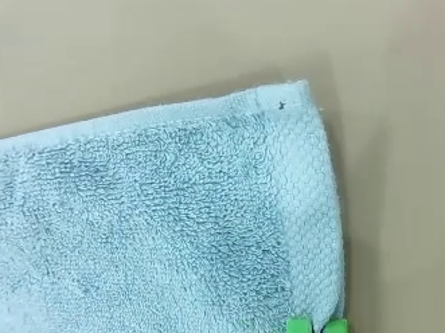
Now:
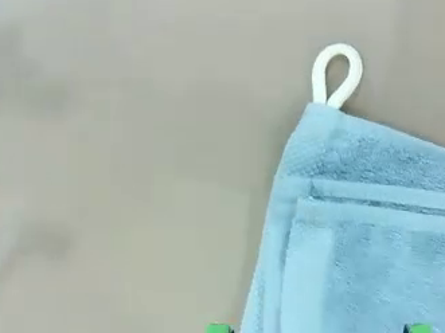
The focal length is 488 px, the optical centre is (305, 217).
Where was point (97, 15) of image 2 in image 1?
out of view
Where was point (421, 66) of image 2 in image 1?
out of view
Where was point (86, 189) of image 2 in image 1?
out of view
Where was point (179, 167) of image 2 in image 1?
out of view
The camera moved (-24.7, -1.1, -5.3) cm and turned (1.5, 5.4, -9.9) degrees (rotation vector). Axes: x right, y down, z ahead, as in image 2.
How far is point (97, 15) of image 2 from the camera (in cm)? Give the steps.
Same point in image 1: out of view, so can't triangulate
Estimated depth ≈ 22.5 cm
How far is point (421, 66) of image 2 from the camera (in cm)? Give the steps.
Same point in image 1: out of view, so can't triangulate
Estimated depth ≈ 21.2 cm
